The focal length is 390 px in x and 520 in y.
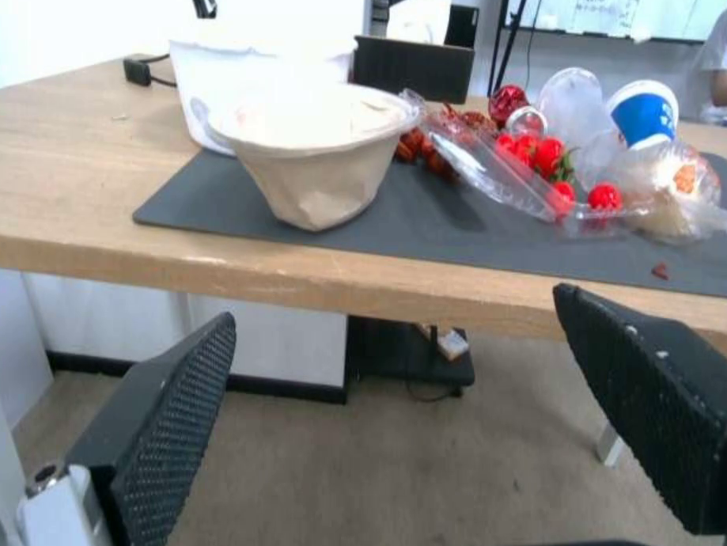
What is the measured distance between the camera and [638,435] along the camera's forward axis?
3.26 inches

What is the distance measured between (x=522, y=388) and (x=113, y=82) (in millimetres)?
1246

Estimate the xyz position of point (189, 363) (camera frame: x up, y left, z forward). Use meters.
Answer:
(-0.016, 0.040, 0.088)

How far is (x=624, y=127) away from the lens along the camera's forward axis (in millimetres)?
450

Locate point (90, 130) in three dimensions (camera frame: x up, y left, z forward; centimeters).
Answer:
(12.2, 31.1, 43.4)

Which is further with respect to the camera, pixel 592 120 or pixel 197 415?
pixel 592 120

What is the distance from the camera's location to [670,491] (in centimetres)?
7.6

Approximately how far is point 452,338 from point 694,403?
122.7 cm

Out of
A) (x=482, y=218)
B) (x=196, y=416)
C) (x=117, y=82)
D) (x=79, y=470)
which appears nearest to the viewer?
(x=79, y=470)

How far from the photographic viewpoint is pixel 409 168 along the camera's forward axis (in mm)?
424

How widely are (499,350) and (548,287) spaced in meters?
1.203

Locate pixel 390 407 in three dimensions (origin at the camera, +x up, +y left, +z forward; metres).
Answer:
(-0.305, -0.083, 1.150)

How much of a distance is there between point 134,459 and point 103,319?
121.6 centimetres

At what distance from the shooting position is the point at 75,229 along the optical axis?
10.77 inches

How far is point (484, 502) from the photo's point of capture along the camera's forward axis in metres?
0.962

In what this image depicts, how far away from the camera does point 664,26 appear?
2.312 meters

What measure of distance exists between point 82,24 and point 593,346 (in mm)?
1023

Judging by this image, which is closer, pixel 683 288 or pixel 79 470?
pixel 79 470

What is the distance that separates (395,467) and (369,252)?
82.8cm

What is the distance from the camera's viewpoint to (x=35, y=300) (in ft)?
3.449

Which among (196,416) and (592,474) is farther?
(592,474)

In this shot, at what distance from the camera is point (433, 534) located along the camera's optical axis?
0.890 m

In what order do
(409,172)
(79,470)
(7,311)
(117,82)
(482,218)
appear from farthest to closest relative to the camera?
(7,311) > (117,82) > (409,172) > (482,218) > (79,470)
